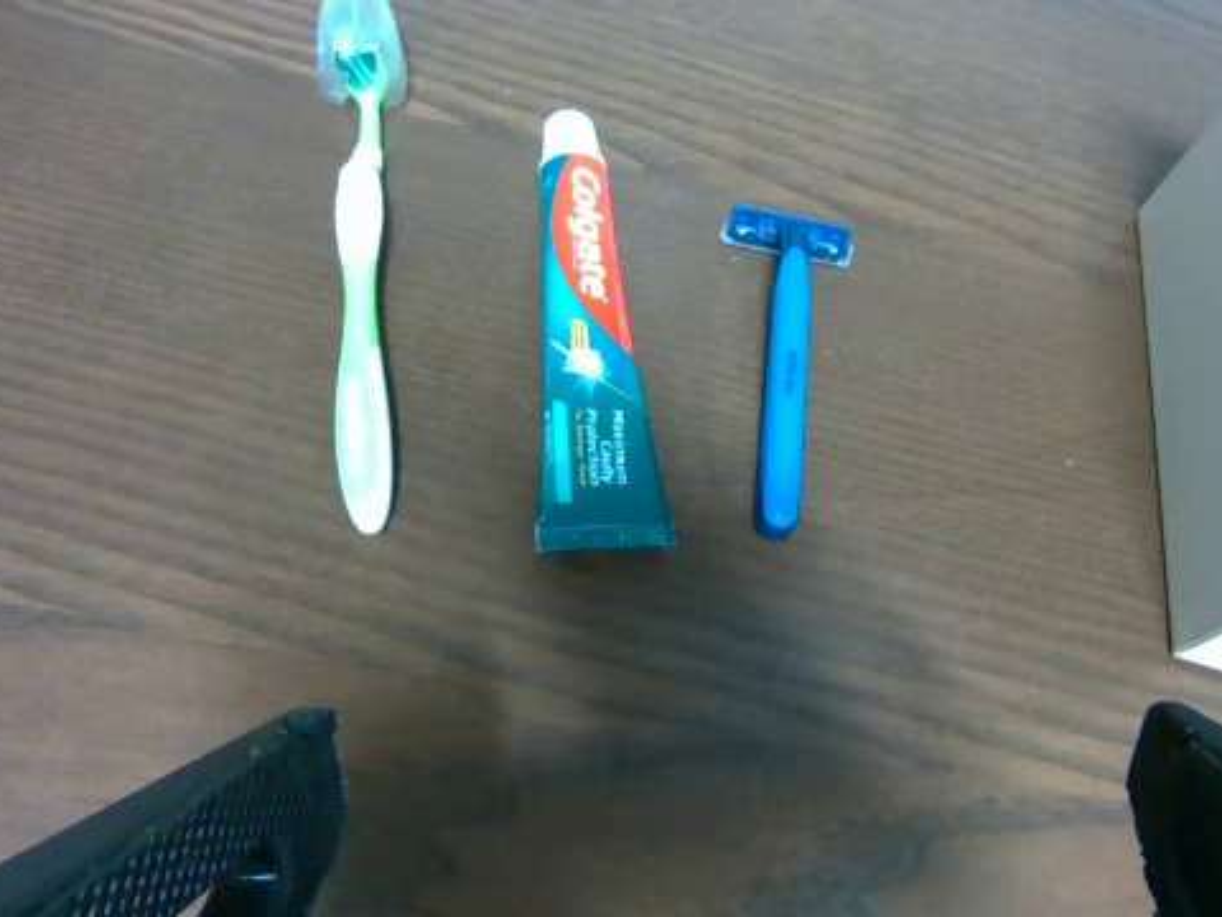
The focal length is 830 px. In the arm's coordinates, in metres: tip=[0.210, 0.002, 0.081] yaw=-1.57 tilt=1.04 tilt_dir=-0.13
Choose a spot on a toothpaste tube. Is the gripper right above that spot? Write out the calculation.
Toothpaste tube: at (604, 510)
Spot straight below the gripper: (619, 857)
Offset right in the picture ≈ -0.010 m
Offset up in the picture ≈ 0.077 m
Picture right, in the arm's axes = (cos(yaw), sin(yaw)) = (cos(-1.57), sin(-1.57)) = (0.001, -1.000)
Picture up, in the arm's axes = (-sin(yaw), cos(yaw)) = (1.000, 0.001)
Move = offset right × picture right + offset up × picture up = -0.010 × (0.001, -1.000) + 0.077 × (1.000, 0.001) = (0.077, 0.010) m
Goal = tip + move = (0.210, 0.002) + (0.077, 0.010) = (0.287, 0.012) m
Distance to move = √(0.077² + 0.010²) = 0.078 m
Lined up (within 0.02 m)? 0.078 ≥ 0.02, so no
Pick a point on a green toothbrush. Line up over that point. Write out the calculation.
Green toothbrush: at (362, 52)
Spot straight below the gripper: (619, 857)
Offset right in the picture ≈ -0.100 m
Offset up in the picture ≈ 0.224 m
Picture right, in the arm's axes = (cos(yaw), sin(yaw)) = (cos(-1.57), sin(-1.57)) = (0.001, -1.000)
Picture up, in the arm's axes = (-sin(yaw), cos(yaw)) = (1.000, 0.001)
Move = offset right × picture right + offset up × picture up = -0.100 × (0.001, -1.000) + 0.224 × (1.000, 0.001) = (0.224, 0.100) m
Goal = tip + move = (0.210, 0.002) + (0.224, 0.100) = (0.434, 0.102) m
Distance to move = √(0.224² + 0.100²) = 0.245 m
Lined up before the move (within 0.02 m)? 0.245 ≥ 0.02, so no
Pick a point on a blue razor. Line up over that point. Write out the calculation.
Blue razor: at (808, 240)
Spot straight below the gripper: (619, 857)
Offset right in the picture ≈ 0.047 m
Offset up in the picture ≈ 0.182 m
Picture right, in the arm's axes = (cos(yaw), sin(yaw)) = (cos(-1.57), sin(-1.57)) = (0.001, -1.000)
Picture up, in the arm's axes = (-sin(yaw), cos(yaw)) = (1.000, 0.001)
Move = offset right × picture right + offset up × picture up = 0.047 × (0.001, -1.000) + 0.182 × (1.000, 0.001) = (0.182, -0.047) m
Goal = tip + move = (0.210, 0.002) + (0.182, -0.047) = (0.392, -0.045) m
Distance to move = √(0.182² + (-0.047)²) = 0.188 m
Lined up before the move (within 0.02 m)? 0.188 ≥ 0.02, so no
